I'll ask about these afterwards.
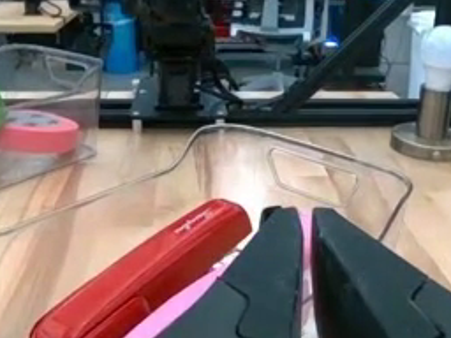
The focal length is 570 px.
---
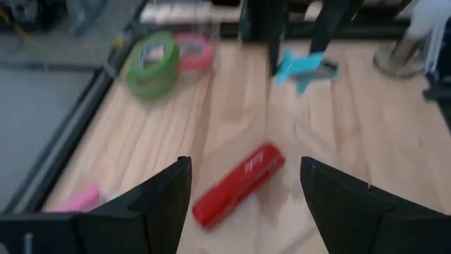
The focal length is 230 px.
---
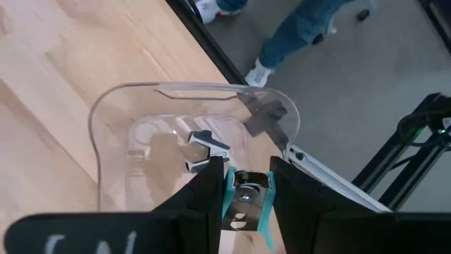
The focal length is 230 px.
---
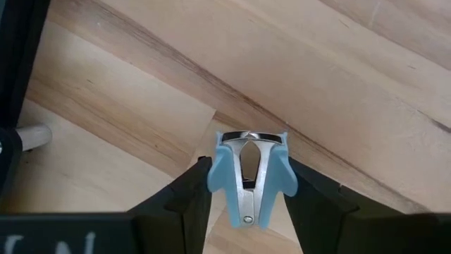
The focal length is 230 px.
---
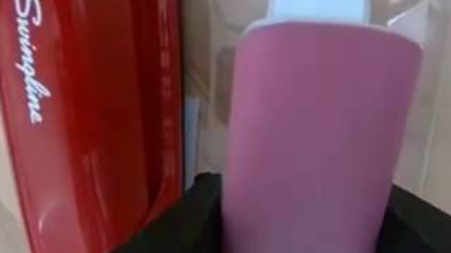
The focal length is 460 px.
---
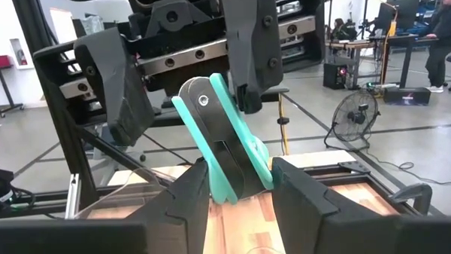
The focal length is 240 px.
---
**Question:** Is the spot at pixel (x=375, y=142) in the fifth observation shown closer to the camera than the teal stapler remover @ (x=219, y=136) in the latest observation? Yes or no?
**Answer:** Yes.

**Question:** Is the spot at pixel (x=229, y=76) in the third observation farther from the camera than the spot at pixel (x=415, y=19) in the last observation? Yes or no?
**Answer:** No.

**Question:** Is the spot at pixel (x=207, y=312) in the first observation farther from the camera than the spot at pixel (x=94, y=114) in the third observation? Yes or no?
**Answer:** No.

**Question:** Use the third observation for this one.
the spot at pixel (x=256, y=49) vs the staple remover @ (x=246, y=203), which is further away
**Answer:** The spot at pixel (x=256, y=49).

